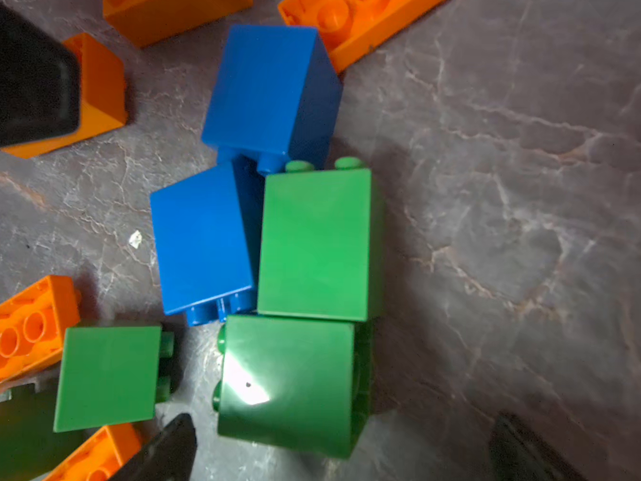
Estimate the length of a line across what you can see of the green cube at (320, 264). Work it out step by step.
Actual size ≈ 3.8 cm
Endpoints: (318, 318), (326, 171)
Apparent size = √((326 - 318)² + (318 - 171)²) = 147 px
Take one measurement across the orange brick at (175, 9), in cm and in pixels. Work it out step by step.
Actual size ≈ 6.0 cm
Endpoints: (103, 9), (242, 9)
Apparent size = 242 - 103 = 139 px
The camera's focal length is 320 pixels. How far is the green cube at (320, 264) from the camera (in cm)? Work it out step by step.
Depth = focal length · actual size / apparent size = 320 · 3.8 / 147 = 8.3 cm
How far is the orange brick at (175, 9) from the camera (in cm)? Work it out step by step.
Depth = focal length · actual size / apparent size = 320 · 6.0 / 139 = 13.8 cm
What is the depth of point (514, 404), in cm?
10.0
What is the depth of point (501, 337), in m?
0.10
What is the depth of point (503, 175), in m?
0.11
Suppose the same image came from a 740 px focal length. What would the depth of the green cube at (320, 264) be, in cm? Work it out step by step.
Depth = focal length · actual size / apparent size = 740 · 3.8 / 147 = 19.1 cm
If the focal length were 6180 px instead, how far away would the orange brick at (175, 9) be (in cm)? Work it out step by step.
Depth = focal length · actual size / apparent size = 6180 · 6.0 / 139 = 266.8 cm
